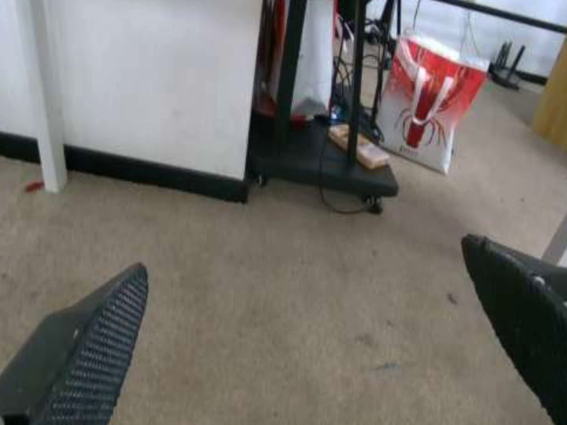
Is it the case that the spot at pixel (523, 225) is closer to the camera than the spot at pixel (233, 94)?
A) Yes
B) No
B)
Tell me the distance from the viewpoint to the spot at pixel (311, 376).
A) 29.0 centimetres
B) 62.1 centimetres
B)
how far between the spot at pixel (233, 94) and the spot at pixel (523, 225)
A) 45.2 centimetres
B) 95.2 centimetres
B)
